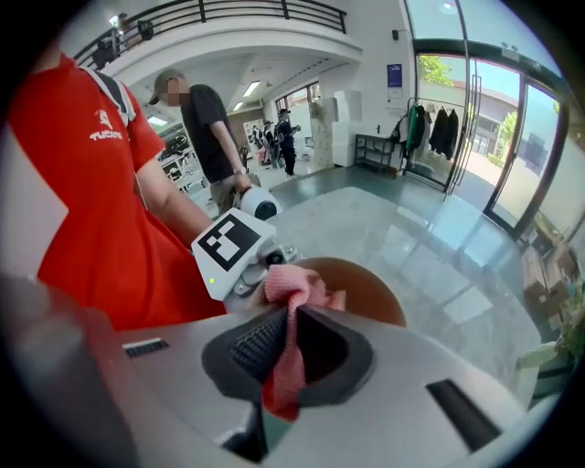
Input: Does this frame include the pink cloth? Return a boolean.
Output: true
Input: Distance, the spot at pixel (x=246, y=111) to the spot at pixel (x=271, y=181)? Answer in meters.
Output: 4.14 m
